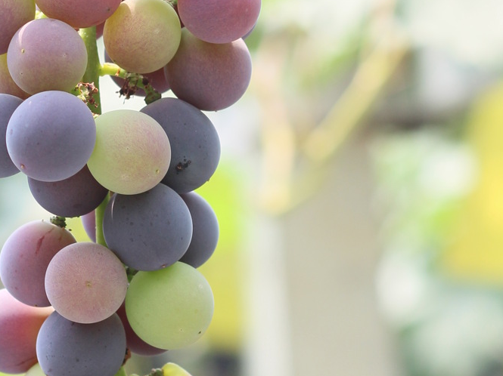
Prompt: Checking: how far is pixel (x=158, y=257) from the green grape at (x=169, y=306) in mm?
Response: 12 mm

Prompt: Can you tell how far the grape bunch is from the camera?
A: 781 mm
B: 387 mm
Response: B

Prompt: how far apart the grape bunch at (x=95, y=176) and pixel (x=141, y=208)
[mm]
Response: 13 mm

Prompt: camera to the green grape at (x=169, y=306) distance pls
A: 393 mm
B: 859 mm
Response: A

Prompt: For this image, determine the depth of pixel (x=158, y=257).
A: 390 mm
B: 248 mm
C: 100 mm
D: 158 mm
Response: A

